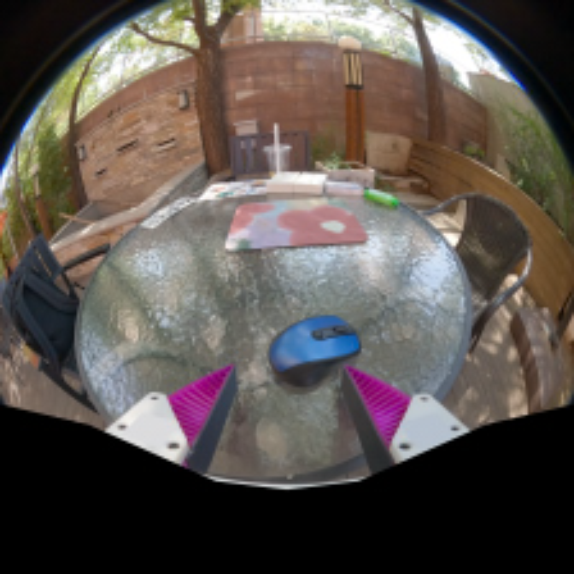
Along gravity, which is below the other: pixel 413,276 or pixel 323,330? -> pixel 413,276
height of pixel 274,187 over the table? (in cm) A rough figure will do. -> 2 cm
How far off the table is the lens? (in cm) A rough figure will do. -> 20 cm
